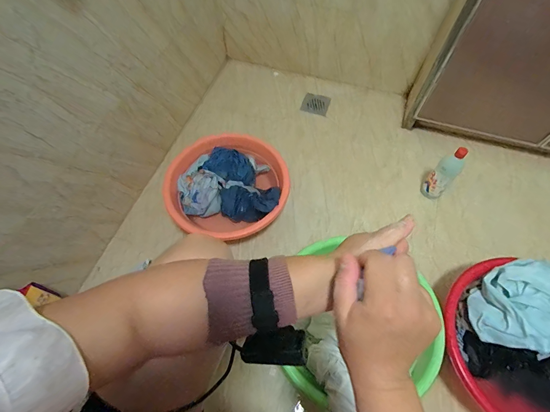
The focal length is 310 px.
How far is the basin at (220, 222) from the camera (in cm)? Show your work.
Endpoints: (162, 187), (290, 187)
Physical size: about 37.2 cm
Size in the image = 290 - 162 = 128 px
Distance = focal length * physical size / size in the image = 310 * 37.2 / 128 = 90.1 cm
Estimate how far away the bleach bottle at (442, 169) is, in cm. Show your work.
Endpoints: (465, 147), (424, 196)
Physical size: about 18.1 cm
Size in the image = sqrt((465 - 424)^2 + (196 - 147)^2) = 64 px
Distance = focal length * physical size / size in the image = 310 * 18.1 / 64 = 87.7 cm
